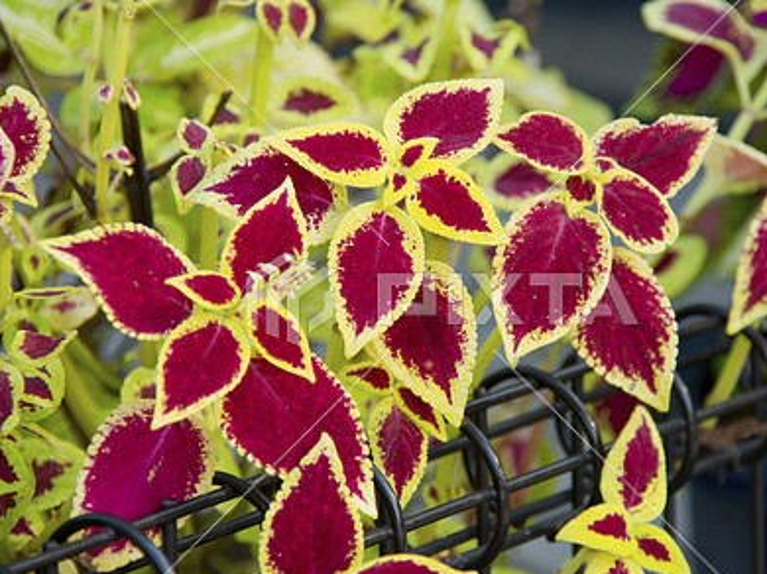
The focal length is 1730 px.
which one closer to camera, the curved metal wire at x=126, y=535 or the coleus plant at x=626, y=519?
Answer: Of the curved metal wire at x=126, y=535 and the coleus plant at x=626, y=519, the camera is closer to the curved metal wire.
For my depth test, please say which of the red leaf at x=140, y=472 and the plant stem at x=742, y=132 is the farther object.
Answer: Of the red leaf at x=140, y=472 and the plant stem at x=742, y=132, the one farther from the camera is the plant stem.
